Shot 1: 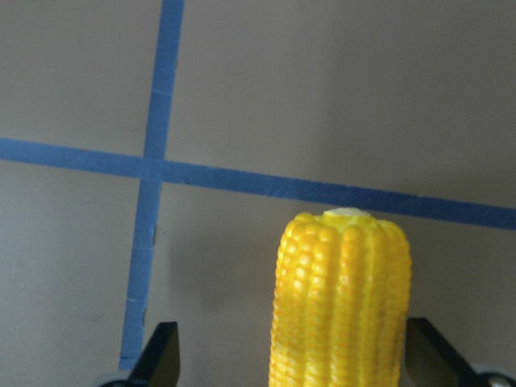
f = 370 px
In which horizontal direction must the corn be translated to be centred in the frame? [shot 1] left
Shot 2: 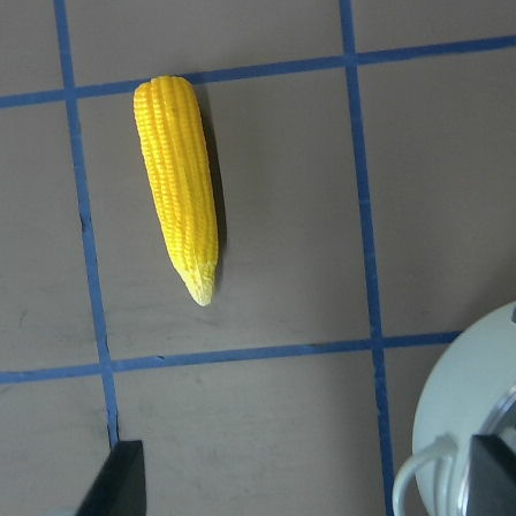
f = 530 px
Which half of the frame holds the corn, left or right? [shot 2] left
